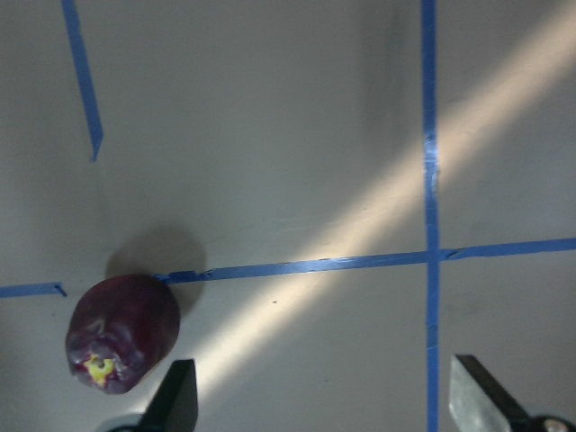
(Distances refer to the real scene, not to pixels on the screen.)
(1) How far is it from the point at (124, 313) over to the point at (191, 285)? A rough figure will do.
Solution: Estimated: 68 millimeters.
(2) Depth-wise, which is further back, the point at (221, 23) or the point at (191, 285)?
Solution: the point at (191, 285)
(3) Find out if the point at (91, 173) is farther than 200 millimeters from the camera
Write 1 for yes and 0 for no.
Solution: 1
(4) what depth is the point at (301, 251) at
A rough figure will do.
Solution: 331 millimeters or so.
(5) Along the viewing direction, how far away is the point at (432, 363)? A rough figure will do.
Solution: 360 millimeters from the camera.
(6) From the camera, how far is the point at (540, 131)? A rough figure will do.
Solution: The camera is 305 millimeters from the point at (540, 131).
(7) does the camera sit more than 200 millimeters from the point at (124, 313)
Write 1 for yes and 0 for no.
Solution: 1
(8) Tell me how far it is between the point at (221, 23) and the point at (432, 363). A rough figure will do.
Solution: ~317 millimeters
